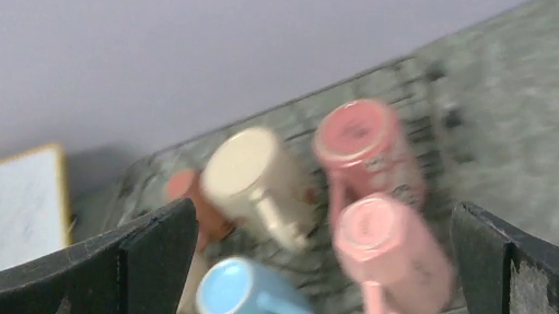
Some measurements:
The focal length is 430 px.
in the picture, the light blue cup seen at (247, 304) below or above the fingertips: below
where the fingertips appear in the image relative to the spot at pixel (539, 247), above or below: above
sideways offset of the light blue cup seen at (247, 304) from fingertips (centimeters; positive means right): -7.5
